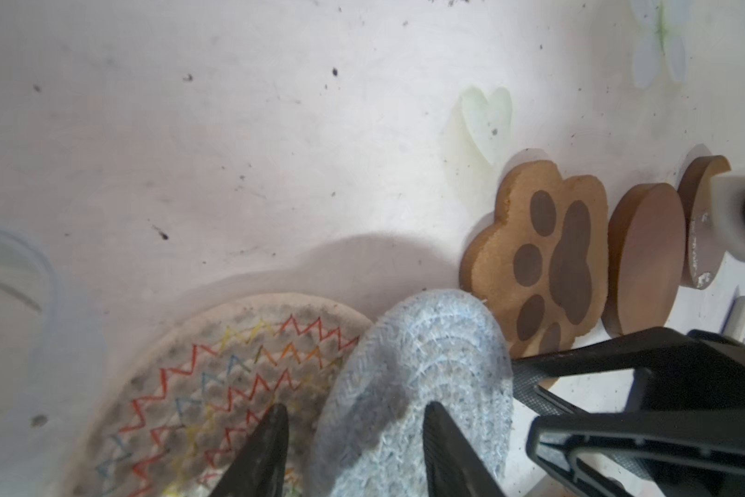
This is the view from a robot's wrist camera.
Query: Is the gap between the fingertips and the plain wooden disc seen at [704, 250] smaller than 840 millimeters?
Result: yes
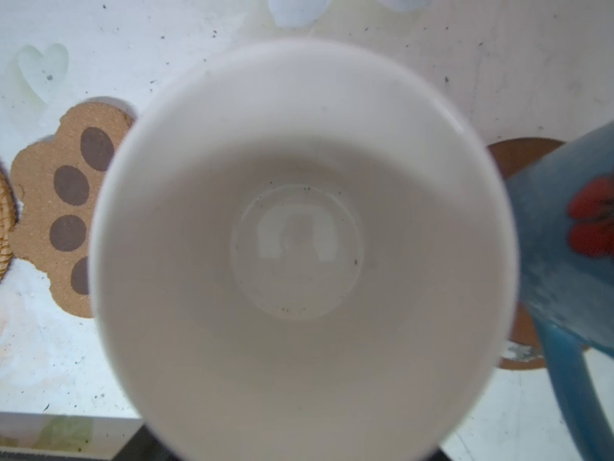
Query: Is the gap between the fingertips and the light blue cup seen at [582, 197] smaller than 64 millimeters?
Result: no
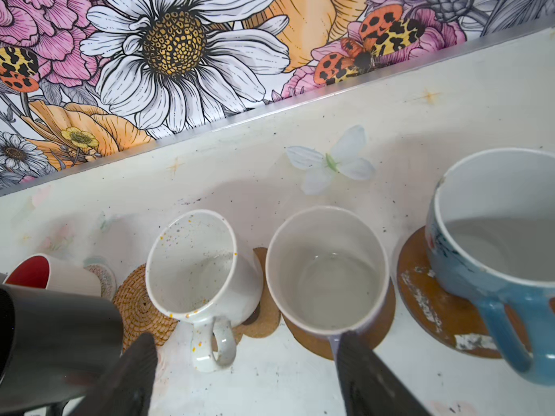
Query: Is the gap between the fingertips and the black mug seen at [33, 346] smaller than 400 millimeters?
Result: yes
